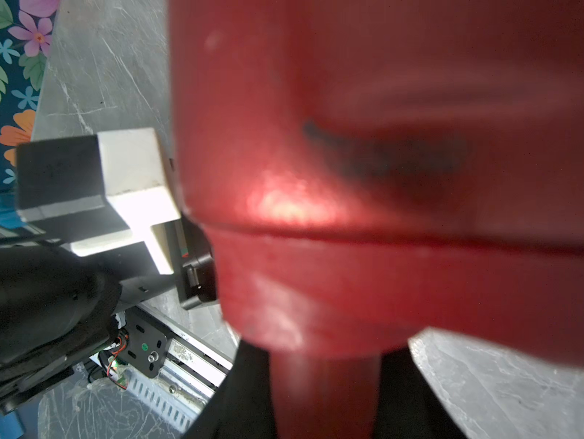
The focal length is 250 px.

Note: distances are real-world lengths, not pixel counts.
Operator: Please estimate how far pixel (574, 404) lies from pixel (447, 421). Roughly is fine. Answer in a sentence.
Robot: From pixel (574, 404) to pixel (447, 421) it is 0.32 metres.
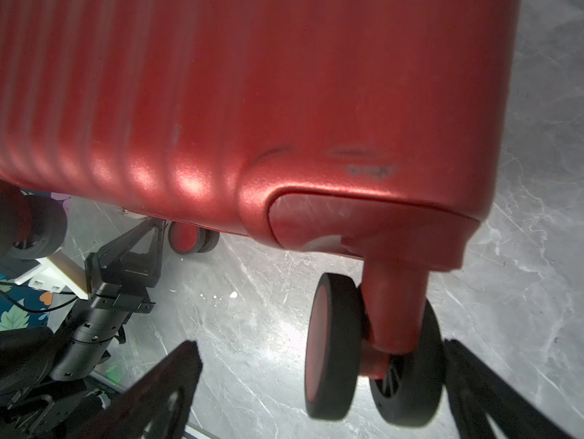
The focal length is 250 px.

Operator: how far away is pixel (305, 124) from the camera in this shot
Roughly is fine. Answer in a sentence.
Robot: The distance between the camera and pixel (305, 124) comes out to 0.07 metres.
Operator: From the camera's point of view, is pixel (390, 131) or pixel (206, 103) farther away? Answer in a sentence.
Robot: Depth comparison of pixel (206, 103) and pixel (390, 131): the farther is pixel (206, 103).
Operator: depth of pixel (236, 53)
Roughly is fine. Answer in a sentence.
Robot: Pixel (236, 53) has a depth from the camera of 0.08 metres.
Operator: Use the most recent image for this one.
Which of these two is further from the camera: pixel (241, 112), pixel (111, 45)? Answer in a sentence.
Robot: Of pixel (241, 112) and pixel (111, 45), the one farther from the camera is pixel (111, 45).
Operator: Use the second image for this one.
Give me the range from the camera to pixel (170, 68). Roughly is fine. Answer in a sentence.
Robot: Pixel (170, 68) is at a depth of 0.09 metres.
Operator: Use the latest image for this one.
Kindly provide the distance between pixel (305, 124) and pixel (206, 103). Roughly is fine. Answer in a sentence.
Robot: As the crow flies, pixel (305, 124) to pixel (206, 103) is 0.04 metres.
